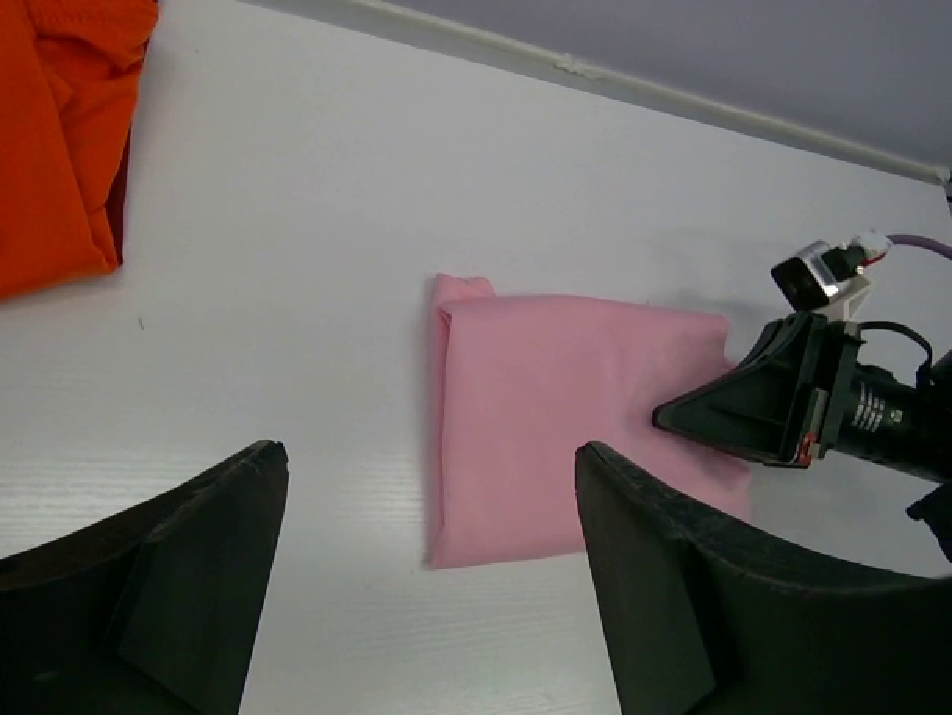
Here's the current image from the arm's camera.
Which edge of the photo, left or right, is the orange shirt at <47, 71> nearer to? Left.
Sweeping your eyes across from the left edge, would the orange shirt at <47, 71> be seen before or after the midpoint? Before.
